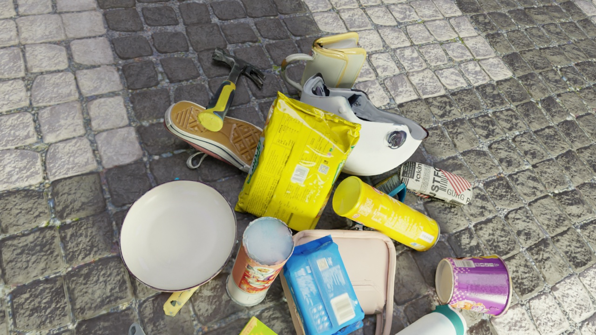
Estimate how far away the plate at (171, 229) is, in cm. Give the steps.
Opposite edges: (119, 236), (236, 236)
Actual size ~ 19.6 cm
Apparent size = 236 - 119 = 117 px
Focal length ~ 430 px
Depth = focal length * actual size / apparent size = 430 * 19.6 / 117 = 72.0 cm
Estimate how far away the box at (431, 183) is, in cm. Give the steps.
Opposite edges: (398, 172), (472, 195)
Actual size ~ 16.1 cm
Apparent size = sqrt((472 - 398)**2 + (195 - 172)**2) = 77 px
Depth = focal length * actual size / apparent size = 430 * 16.1 / 77 = 89.9 cm
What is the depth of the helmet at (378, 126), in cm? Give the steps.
Opposite edges: (302, 85), (415, 151)
Actual size ~ 25.7 cm
Apparent size = sqrt((415 - 302)**2 + (151 - 85)**2) = 131 px
Depth = focal length * actual size / apparent size = 430 * 25.7 / 131 = 84.4 cm
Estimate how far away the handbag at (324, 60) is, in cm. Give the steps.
Opposite edges: (280, 73), (366, 56)
Actual size ~ 18.6 cm
Apparent size = sqrt((366 - 280)**2 + (73 - 56)**2) = 88 px
Depth = focal length * actual size / apparent size = 430 * 18.6 / 88 = 90.9 cm
